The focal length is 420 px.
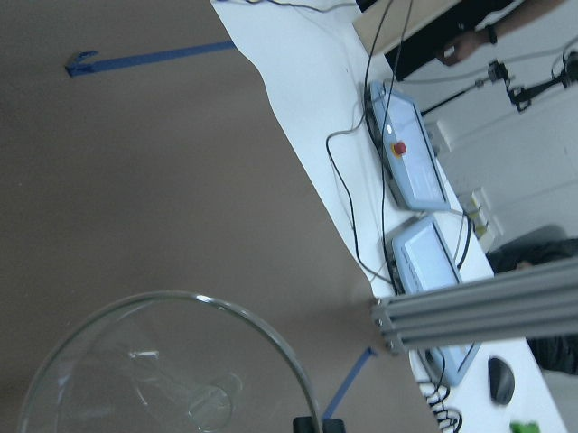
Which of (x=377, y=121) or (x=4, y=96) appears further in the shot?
(x=377, y=121)

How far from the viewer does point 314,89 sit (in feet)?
2.589

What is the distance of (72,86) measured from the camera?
33.0 cm

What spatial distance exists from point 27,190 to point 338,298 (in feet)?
1.172

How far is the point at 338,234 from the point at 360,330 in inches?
5.41

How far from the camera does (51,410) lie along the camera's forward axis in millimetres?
208

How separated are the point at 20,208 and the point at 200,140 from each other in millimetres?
184

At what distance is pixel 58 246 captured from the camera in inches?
11.17

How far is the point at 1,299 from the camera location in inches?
9.78

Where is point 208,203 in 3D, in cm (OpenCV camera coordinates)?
(-7.7, -1.5, 39.9)

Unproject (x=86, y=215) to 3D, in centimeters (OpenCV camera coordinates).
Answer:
(-14.8, -0.3, 30.6)

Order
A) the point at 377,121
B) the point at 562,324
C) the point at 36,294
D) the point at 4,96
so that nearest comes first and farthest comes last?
the point at 36,294
the point at 4,96
the point at 562,324
the point at 377,121

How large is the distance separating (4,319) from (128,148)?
16.2cm

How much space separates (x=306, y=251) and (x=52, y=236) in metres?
0.282

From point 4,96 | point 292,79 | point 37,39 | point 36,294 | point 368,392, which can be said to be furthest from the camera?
point 292,79

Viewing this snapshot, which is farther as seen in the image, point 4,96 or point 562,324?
point 562,324

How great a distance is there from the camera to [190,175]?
1.289 ft

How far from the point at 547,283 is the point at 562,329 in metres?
0.052

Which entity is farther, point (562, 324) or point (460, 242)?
point (460, 242)

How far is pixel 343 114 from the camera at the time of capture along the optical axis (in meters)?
0.829

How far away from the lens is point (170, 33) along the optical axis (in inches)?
17.00

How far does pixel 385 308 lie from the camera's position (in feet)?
1.833

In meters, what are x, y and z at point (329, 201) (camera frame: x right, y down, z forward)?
(0.062, -0.027, 0.650)
